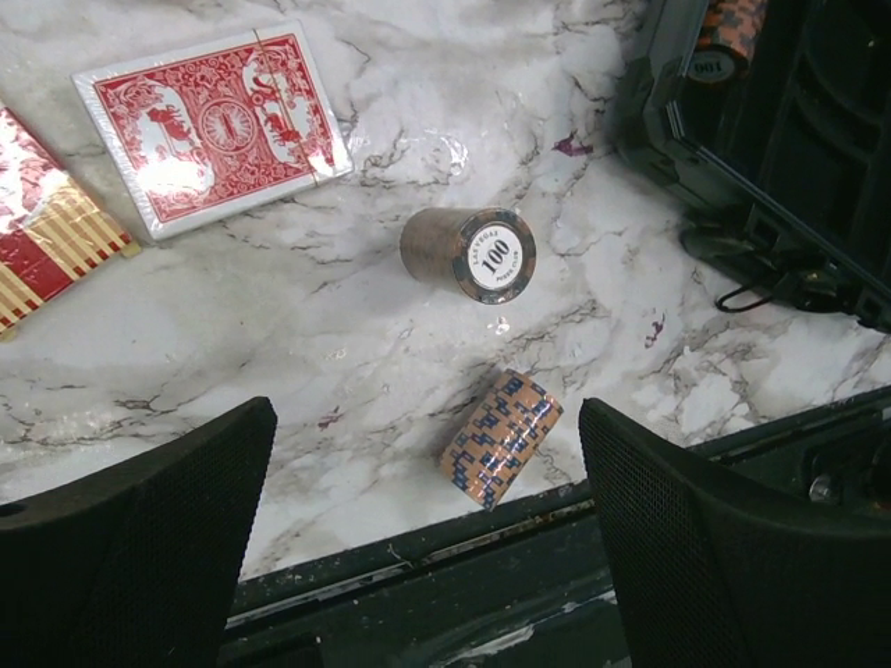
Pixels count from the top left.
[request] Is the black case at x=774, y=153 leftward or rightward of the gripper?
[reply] right
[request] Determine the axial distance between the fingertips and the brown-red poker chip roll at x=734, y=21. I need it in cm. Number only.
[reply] 22.0
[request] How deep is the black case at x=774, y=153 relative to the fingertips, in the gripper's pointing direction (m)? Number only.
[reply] 0.215
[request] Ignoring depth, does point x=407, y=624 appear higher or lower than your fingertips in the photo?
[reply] lower
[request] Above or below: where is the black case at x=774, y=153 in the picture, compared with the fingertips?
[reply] above
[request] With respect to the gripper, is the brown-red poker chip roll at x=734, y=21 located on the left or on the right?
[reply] right
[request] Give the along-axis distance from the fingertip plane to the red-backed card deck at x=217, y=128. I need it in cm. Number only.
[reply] 12.7
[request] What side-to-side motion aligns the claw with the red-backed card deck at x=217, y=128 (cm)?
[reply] 8.8 to the left
